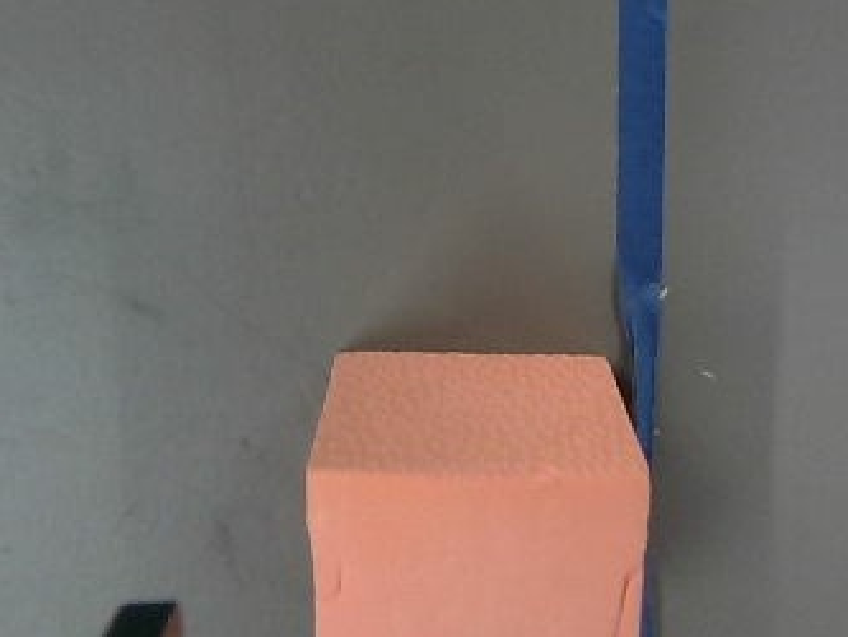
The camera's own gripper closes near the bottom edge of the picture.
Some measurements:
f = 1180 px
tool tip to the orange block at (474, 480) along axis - 4 cm.
